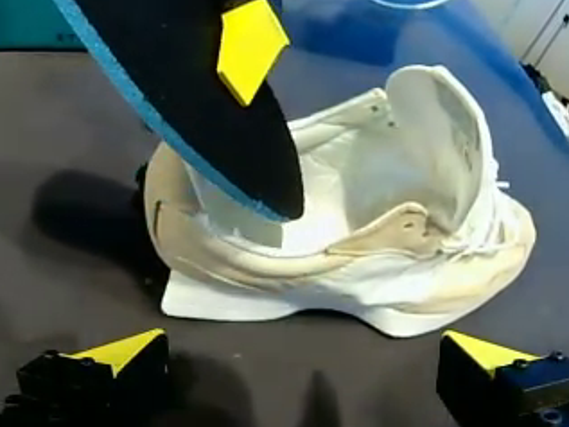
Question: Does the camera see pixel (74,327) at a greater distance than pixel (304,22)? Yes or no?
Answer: no

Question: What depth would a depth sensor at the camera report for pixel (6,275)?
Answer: 20.6 cm

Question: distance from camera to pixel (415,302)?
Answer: 22.1 cm

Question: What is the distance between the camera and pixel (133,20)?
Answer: 8.7 cm

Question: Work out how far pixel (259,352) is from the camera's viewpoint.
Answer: 22.4 cm

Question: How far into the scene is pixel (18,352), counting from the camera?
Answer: 18.3 cm

